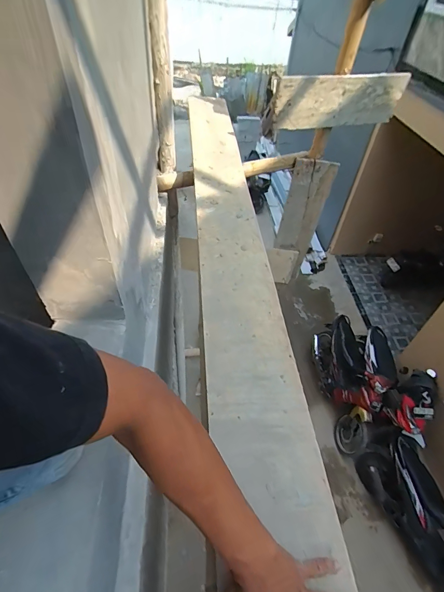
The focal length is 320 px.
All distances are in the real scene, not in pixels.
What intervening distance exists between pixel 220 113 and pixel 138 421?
1477mm

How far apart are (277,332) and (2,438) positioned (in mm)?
520

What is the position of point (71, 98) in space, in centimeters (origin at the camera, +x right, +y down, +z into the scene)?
(-13.9, -18.3, 29.9)

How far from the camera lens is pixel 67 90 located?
0.29 metres

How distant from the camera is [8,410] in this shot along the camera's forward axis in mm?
182

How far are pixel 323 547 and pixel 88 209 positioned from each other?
52.4 centimetres

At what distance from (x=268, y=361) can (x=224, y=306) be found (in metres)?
0.16

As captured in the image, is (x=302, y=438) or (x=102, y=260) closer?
(x=102, y=260)

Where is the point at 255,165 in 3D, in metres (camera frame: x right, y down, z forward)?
(0.141, -0.551, 1.361)

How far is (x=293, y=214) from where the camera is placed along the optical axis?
5.263 feet

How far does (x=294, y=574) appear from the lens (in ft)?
1.21

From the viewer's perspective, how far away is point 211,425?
1.691ft

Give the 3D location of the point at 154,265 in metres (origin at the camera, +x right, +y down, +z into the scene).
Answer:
(-0.202, -0.092, 0.965)

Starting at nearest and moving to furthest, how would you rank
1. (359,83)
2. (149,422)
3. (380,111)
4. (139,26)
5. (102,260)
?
(149,422), (102,260), (139,26), (359,83), (380,111)

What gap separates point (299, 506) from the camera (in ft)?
1.47

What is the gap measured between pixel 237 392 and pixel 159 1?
1118 millimetres

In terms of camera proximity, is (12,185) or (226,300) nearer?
(12,185)

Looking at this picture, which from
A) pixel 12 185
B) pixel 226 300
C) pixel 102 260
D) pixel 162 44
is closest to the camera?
pixel 12 185

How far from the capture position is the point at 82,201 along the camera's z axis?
0.38 m

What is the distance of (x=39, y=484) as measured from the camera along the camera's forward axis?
0.36 metres

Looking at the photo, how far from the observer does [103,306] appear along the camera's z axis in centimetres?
52.7

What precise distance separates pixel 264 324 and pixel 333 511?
330 mm

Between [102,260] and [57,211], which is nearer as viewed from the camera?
[57,211]
